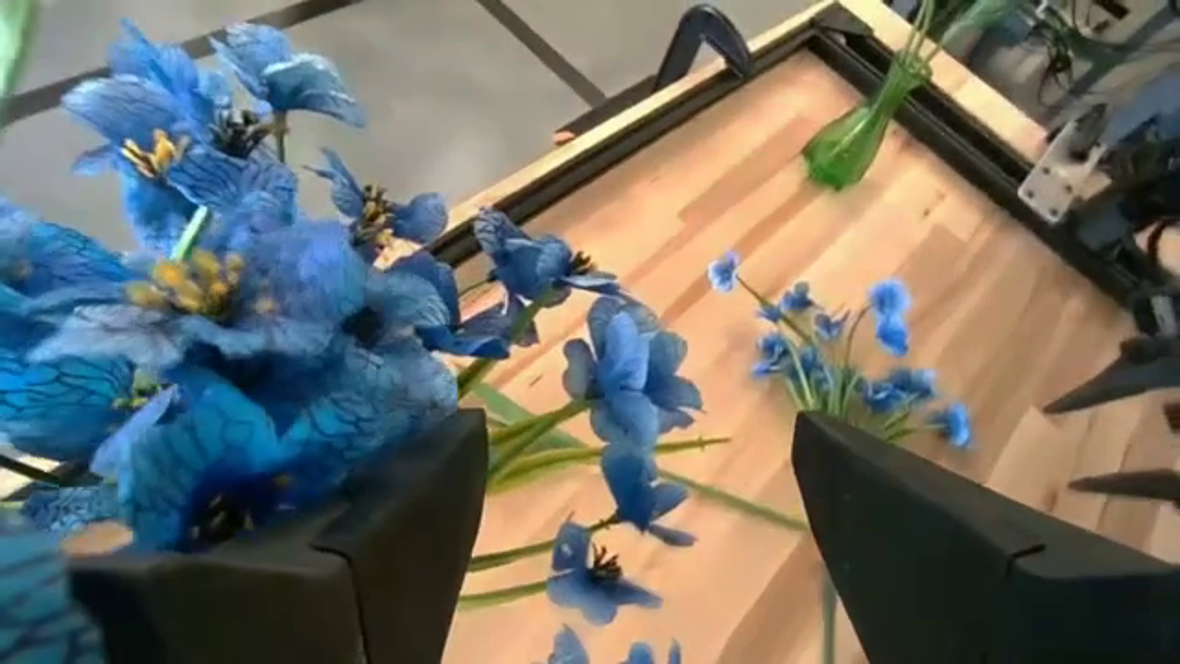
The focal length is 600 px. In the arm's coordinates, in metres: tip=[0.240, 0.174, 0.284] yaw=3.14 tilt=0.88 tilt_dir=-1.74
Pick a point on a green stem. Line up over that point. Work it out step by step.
Green stem: pixel (493, 598)
Going straight down, the gripper lands at: (518, 603)
Gap right in the picture ≈ -0.016 m
Gap up in the picture ≈ 0.002 m
Picture right, in the arm's axes = (cos(yaw), sin(yaw)) = (cos(3.14), sin(3.14)) = (-1.000, 0.002)
Picture up, in the arm's axes = (-sin(yaw), cos(yaw)) = (-0.002, -1.000)
Move = gap right × picture right + gap up × picture up = -0.016 × (-1.000, 0.002) + 0.002 × (-0.002, -1.000) = (0.016, -0.002) m
Target = tip + move = (0.240, 0.174) + (0.016, -0.002) = (0.256, 0.172) m
Length of the move = √(0.016² + (-0.002)²) = 0.016 m
Already lined up (within 0.02 m)? 0.016 < 0.02, so yes
